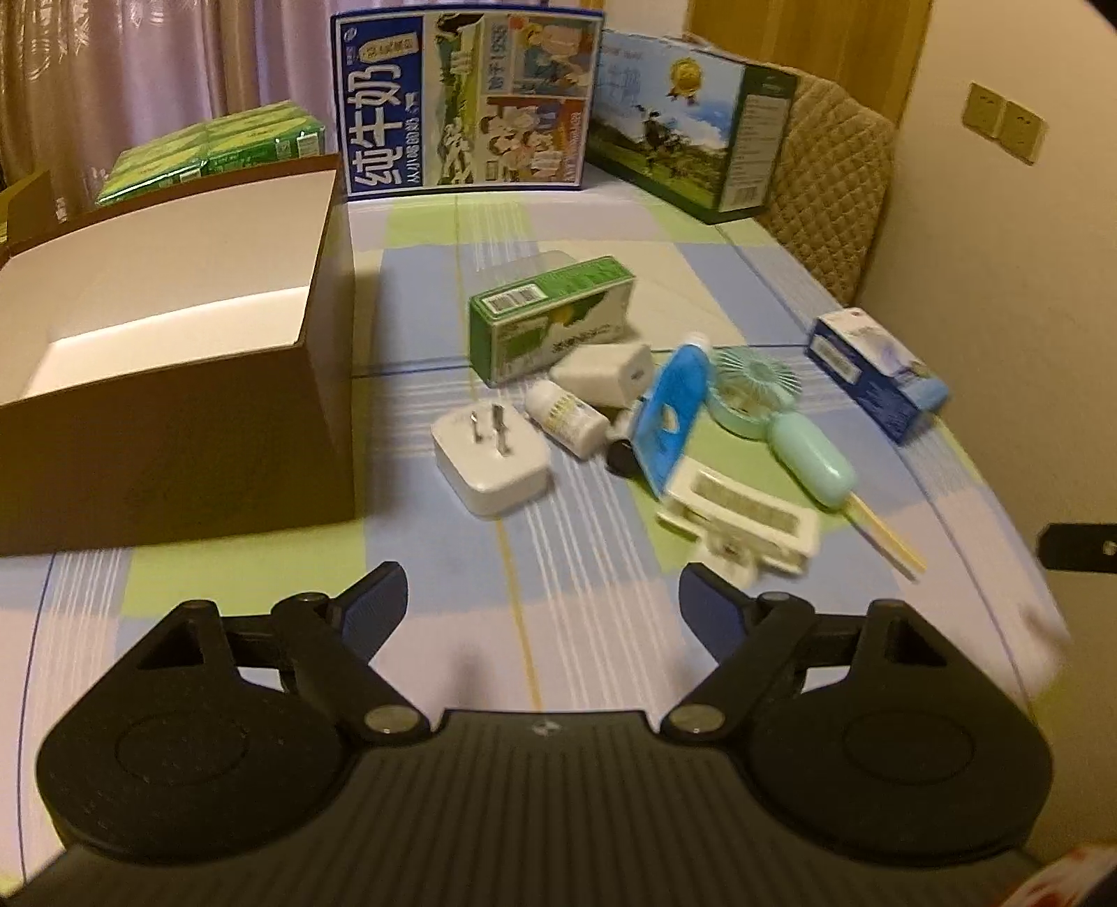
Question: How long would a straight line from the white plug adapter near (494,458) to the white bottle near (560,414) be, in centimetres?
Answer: About 5.2 centimetres, straight-line.

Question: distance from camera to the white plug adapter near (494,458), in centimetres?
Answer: I'd estimate 26.9 centimetres.

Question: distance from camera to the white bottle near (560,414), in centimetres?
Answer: That's 29.9 centimetres.

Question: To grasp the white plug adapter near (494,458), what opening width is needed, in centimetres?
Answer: I'd put it at 5.6 centimetres.

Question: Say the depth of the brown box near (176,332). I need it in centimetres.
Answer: 33.5 centimetres or so.

